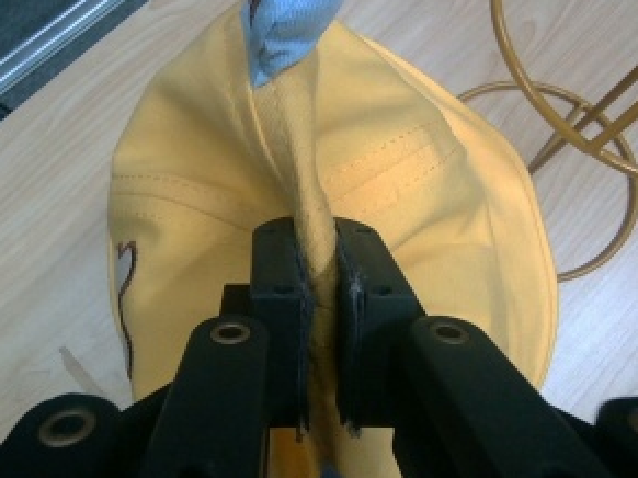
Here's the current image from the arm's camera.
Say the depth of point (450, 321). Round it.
~8 centimeters
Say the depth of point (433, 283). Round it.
~13 centimeters
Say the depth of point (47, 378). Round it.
~33 centimeters
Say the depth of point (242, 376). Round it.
~6 centimeters
